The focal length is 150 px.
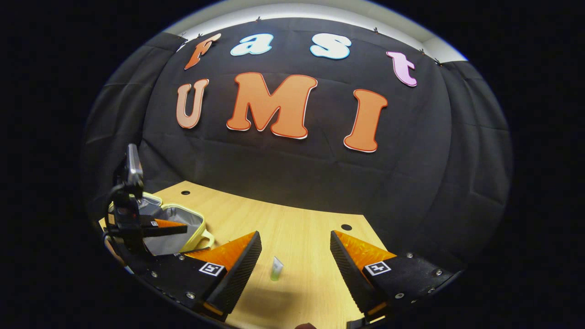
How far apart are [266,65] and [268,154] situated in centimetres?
48.3

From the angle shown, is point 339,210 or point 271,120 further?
point 339,210

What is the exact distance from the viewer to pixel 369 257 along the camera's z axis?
0.081 meters

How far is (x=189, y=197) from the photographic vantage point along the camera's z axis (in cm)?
62.8

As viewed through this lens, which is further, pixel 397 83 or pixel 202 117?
pixel 202 117

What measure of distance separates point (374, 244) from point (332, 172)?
410 millimetres

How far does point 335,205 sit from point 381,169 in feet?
0.989

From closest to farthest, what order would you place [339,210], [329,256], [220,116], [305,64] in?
[329,256] → [305,64] → [220,116] → [339,210]

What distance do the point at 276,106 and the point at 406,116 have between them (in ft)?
1.973

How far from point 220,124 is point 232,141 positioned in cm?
11.8

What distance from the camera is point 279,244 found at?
457mm

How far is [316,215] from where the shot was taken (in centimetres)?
67.6

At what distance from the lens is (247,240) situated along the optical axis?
0.406ft

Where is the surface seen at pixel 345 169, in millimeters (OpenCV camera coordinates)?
(226, -3, 624)

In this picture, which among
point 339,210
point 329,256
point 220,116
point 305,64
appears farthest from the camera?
point 339,210

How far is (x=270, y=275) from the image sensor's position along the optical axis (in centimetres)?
30.8

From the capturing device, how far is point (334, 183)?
2.151ft

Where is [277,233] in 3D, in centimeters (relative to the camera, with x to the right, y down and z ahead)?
(-6.3, 27.7, 51.7)

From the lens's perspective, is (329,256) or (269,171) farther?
(269,171)

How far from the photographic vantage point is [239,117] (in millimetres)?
589

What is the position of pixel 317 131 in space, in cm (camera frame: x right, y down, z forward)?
(9.7, -17.9, 58.0)

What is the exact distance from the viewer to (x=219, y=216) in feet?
1.787

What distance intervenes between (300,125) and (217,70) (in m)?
0.574
